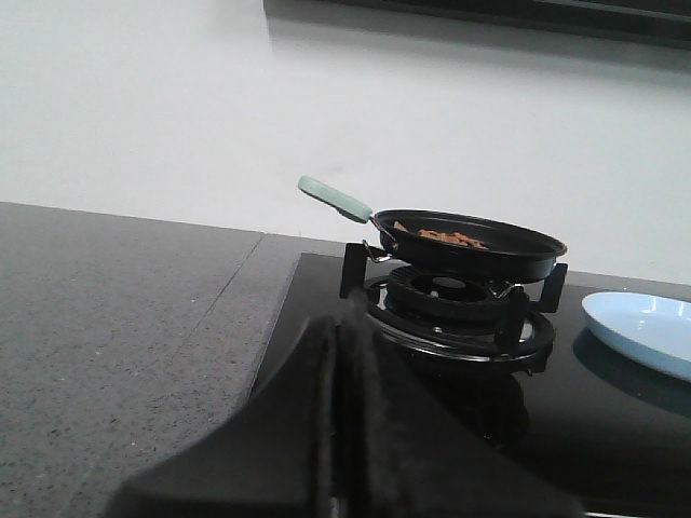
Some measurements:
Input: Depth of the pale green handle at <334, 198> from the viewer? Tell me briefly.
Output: Estimated at 41.0 cm.
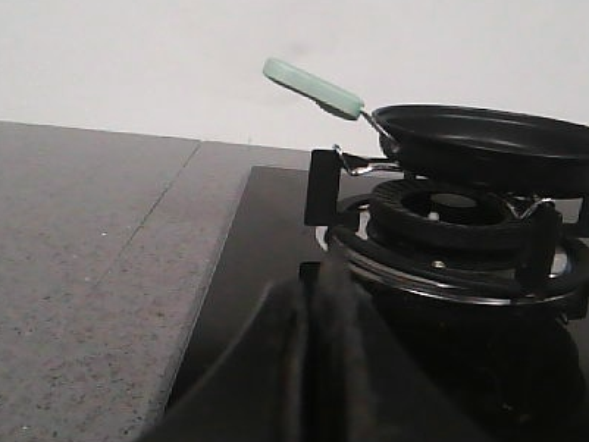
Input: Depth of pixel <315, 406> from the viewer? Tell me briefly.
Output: Estimated at 10.5 cm.
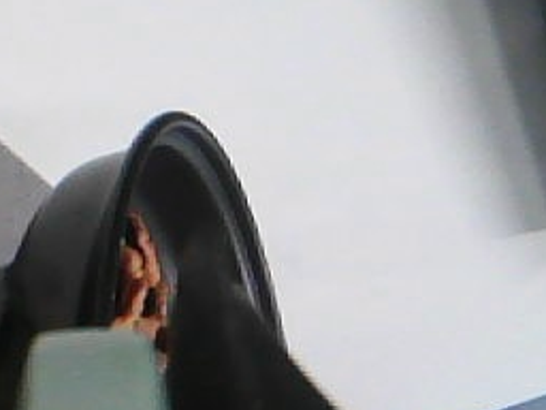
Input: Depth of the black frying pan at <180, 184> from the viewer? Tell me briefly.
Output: Estimated at 21.3 cm.
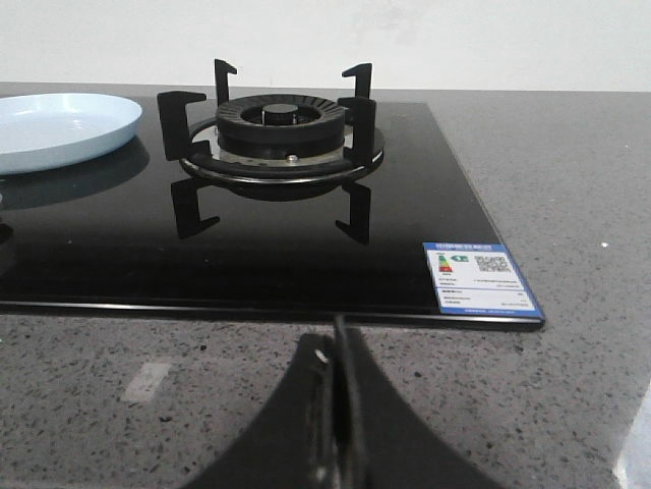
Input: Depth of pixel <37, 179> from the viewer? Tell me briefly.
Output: Estimated at 37.3 cm.
